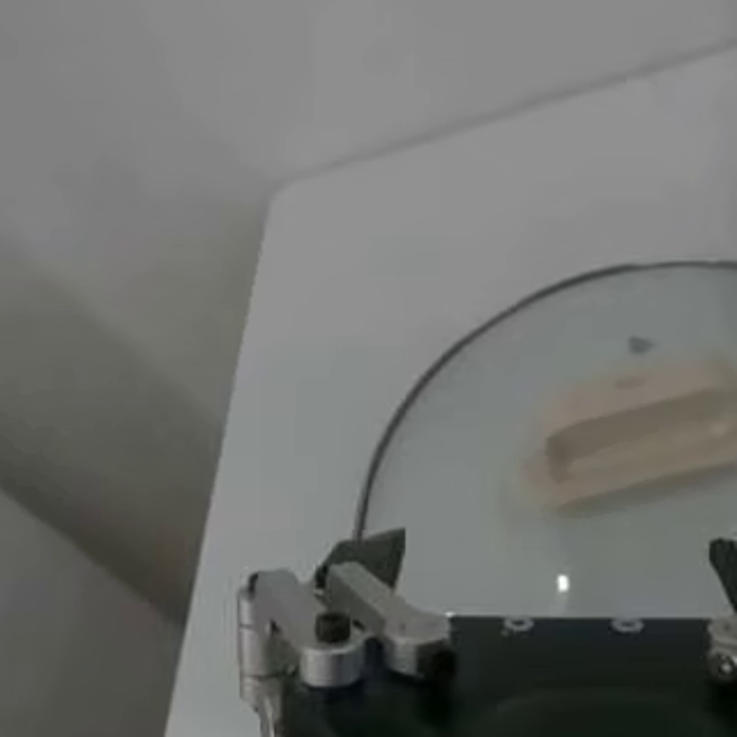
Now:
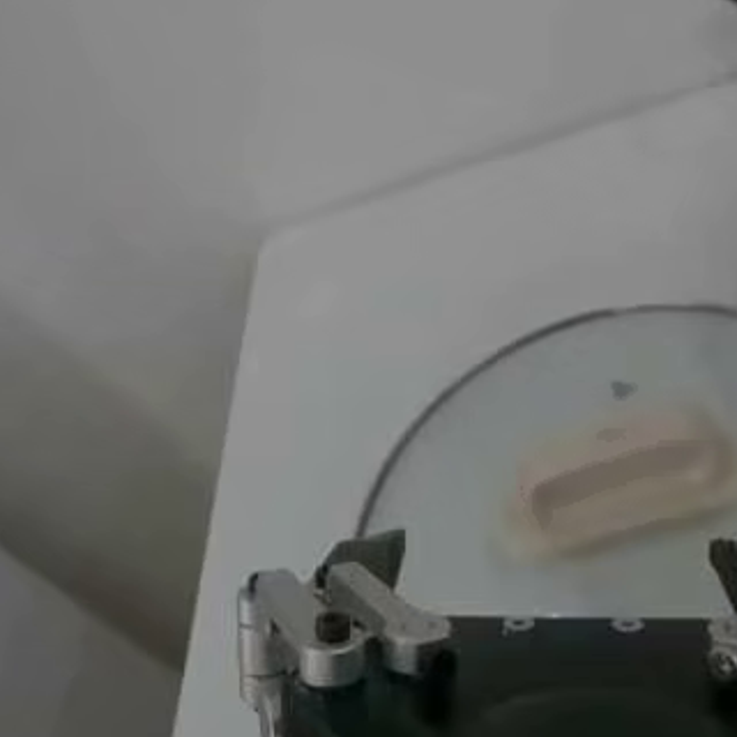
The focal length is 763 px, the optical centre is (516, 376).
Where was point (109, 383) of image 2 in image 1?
[115, 331]
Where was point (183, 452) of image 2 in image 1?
[188, 405]
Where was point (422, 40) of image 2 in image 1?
out of view
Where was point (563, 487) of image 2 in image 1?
[580, 436]
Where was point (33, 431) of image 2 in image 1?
[38, 378]
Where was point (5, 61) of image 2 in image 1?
out of view
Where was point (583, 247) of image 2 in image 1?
[603, 202]
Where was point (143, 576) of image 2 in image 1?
[147, 529]
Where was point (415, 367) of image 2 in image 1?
[428, 318]
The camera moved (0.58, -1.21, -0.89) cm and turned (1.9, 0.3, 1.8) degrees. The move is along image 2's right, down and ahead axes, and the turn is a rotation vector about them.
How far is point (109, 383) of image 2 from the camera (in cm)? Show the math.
Same point in image 1: (115, 331)
Lens distortion: small
With the camera's turn undone = (115, 331) rotated by (-1.9, -0.3, -1.8) degrees = (110, 369)
Disparity in y = 369 − 383 = -14 px
Pixels from centre = 369 − 376 = -7 px
Depth = (focal length × move down − pixels from centre × move ahead) ÷ disparity = (763 × (-1.21) − (-7) × (-0.89)) ÷ (-14) = (-923.23 − 6.23) ÷ (-14) = -929.46 ÷ (-14) = 66.4 cm
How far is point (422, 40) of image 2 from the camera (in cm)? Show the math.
Same point in image 1: out of view, so can't triangulate
Estimated depth ≈ 51.9 cm
